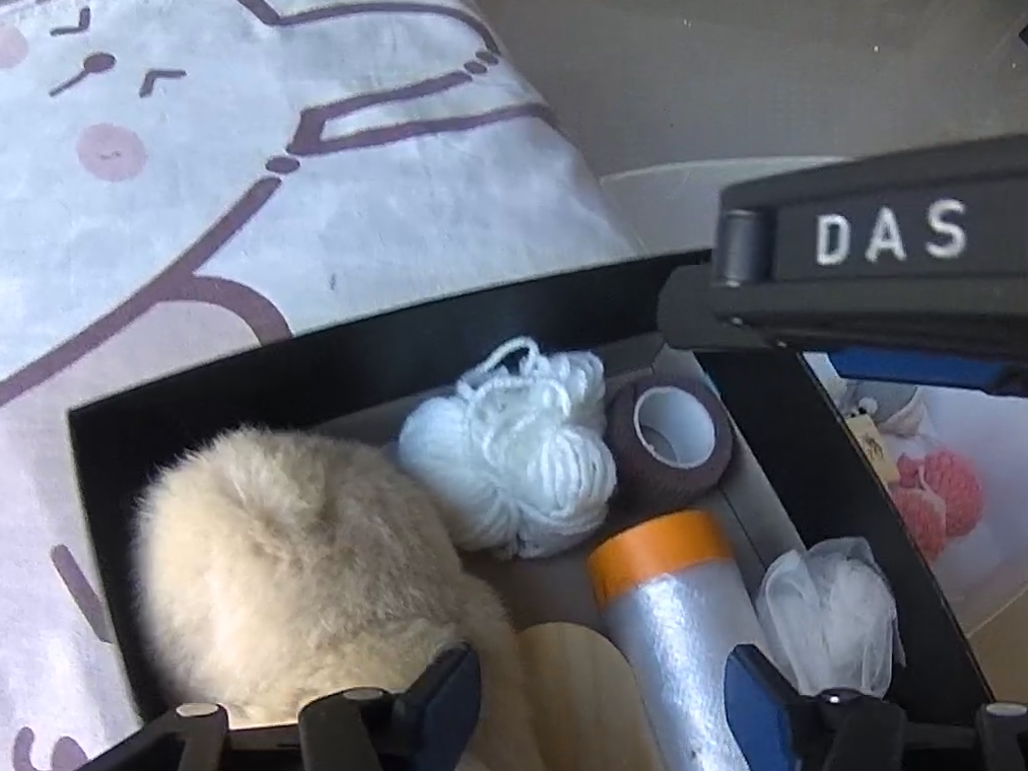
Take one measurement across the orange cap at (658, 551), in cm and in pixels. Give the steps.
Physical span ≈ 4.0 cm
Edges: (590, 577), (720, 528)
Span in the image = √((720 - 590)² + (577 - 528)²) = 139 px
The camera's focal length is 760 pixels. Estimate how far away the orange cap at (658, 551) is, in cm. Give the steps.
Depth = focal length · physical span / span in the image = 760 · 4.0 / 139 = 21.9 cm
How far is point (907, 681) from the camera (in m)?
0.213
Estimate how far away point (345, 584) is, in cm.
14.6
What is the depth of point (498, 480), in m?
0.205
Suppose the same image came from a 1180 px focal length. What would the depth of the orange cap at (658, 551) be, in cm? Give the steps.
Depth = focal length · physical span / span in the image = 1180 · 4.0 / 139 = 34.0 cm
